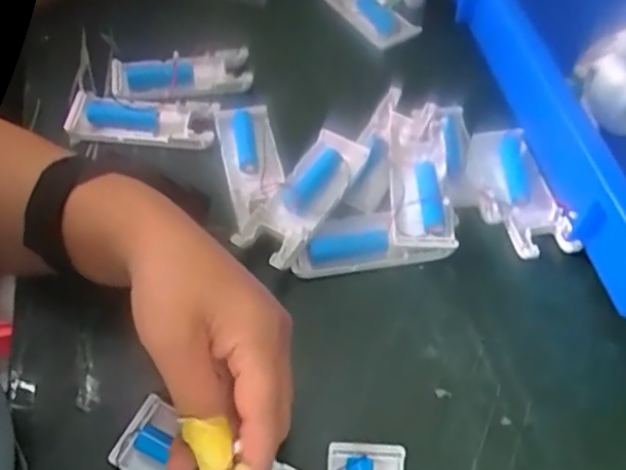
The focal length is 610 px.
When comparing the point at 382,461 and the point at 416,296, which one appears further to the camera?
the point at 416,296

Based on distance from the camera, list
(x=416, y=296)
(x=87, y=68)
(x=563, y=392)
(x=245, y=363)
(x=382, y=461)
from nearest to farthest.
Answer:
(x=245, y=363)
(x=382, y=461)
(x=563, y=392)
(x=416, y=296)
(x=87, y=68)

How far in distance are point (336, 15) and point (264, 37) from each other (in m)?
0.066

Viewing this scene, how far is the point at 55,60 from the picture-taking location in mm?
494

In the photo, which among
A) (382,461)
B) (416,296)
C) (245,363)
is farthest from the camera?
(416,296)

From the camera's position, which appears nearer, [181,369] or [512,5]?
[181,369]

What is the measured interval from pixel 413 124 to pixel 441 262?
0.109 m

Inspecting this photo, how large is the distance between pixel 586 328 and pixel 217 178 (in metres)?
0.266

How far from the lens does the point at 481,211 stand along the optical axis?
1.337ft

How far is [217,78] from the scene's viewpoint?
473mm

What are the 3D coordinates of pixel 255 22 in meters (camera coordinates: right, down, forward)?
(-0.052, -0.192, 0.549)

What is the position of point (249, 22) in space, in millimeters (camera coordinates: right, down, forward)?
(-57, -192, 549)

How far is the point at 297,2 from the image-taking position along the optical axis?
21.46 inches

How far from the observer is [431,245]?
376 mm

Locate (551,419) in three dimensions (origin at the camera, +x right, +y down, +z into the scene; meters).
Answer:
(0.132, 0.102, 0.338)

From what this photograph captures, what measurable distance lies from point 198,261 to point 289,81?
27.3 centimetres

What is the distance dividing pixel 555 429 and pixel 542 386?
2.5 cm

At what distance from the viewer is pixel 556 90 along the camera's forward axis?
1.276 feet

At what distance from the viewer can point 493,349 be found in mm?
361

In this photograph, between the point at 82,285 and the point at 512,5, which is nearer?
the point at 82,285

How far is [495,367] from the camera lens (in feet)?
1.161

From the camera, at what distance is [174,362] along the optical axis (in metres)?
0.274

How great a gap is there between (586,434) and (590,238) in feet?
0.383
